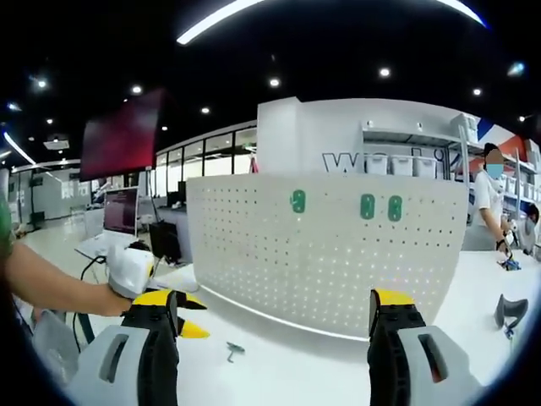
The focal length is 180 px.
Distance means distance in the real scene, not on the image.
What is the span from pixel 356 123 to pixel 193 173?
4346mm

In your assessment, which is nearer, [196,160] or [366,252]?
[366,252]

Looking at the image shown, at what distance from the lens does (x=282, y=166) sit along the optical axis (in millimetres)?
2679

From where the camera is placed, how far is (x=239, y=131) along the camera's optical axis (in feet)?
12.68

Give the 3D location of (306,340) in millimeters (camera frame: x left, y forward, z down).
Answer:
(-77, 328, 303)

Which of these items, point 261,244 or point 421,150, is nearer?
point 261,244

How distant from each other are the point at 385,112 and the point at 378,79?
0.59 meters

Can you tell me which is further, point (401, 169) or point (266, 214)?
point (401, 169)

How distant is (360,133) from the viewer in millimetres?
1753

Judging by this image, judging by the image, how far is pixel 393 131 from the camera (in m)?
1.61

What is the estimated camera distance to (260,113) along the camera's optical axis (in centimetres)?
274.6

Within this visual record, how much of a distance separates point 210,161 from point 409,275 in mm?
4765

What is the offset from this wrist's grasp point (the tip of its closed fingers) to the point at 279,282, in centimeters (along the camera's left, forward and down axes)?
(-0.3, 26.0, 11.1)

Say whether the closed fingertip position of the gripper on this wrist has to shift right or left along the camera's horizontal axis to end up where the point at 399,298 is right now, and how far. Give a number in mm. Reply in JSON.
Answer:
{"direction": "right", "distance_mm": 62}

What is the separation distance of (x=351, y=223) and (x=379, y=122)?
2.70 metres

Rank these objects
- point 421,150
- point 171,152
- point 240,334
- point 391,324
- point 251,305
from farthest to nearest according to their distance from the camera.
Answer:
point 171,152 > point 421,150 > point 251,305 > point 240,334 > point 391,324

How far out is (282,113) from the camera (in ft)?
8.43

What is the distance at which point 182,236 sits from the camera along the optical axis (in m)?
2.34

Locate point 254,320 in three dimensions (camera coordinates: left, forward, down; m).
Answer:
(0.049, 0.407, 0.293)

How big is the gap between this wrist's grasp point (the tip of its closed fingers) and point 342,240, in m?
0.22

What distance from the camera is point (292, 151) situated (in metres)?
2.58

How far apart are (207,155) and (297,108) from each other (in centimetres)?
286.9

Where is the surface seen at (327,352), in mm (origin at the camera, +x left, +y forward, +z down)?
(-118, 284, 311)

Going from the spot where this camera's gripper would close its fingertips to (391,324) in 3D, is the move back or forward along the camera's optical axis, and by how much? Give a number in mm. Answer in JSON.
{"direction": "back", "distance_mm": 70}

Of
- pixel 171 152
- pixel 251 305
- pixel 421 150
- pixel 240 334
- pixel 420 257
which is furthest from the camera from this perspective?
pixel 171 152

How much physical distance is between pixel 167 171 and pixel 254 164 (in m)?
4.37

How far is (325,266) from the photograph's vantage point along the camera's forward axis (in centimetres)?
33.1
